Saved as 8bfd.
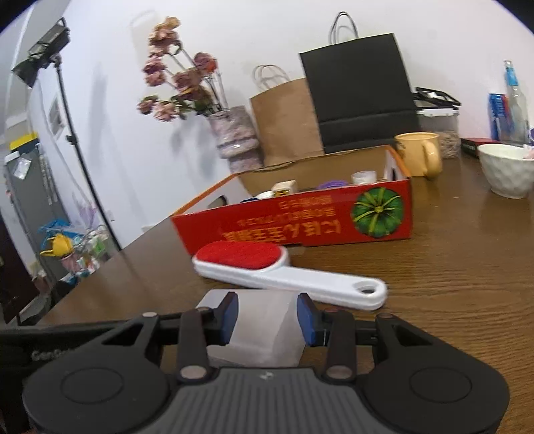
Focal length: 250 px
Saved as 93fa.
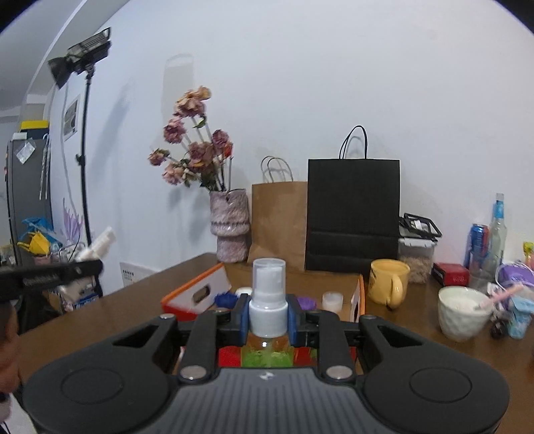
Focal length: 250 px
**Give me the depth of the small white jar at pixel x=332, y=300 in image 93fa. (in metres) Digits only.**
0.494

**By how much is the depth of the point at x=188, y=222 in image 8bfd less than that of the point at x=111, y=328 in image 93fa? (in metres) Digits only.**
0.070

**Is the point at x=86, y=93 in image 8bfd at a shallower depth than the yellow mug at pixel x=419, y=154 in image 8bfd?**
no

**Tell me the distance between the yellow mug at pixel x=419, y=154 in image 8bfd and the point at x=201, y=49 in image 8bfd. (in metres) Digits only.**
0.792

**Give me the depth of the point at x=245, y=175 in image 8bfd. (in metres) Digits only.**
0.534

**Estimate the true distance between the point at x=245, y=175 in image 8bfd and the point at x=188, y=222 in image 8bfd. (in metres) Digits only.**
0.230

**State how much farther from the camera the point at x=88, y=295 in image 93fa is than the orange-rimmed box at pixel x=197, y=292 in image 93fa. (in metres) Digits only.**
1.027

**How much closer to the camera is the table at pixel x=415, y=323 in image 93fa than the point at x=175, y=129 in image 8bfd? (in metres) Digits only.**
0.503

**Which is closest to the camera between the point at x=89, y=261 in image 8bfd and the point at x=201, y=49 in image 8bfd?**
point at x=201, y=49 in image 8bfd

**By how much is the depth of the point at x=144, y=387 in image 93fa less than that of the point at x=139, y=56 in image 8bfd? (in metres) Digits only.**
0.726

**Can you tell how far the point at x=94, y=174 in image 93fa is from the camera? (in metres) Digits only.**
1.336

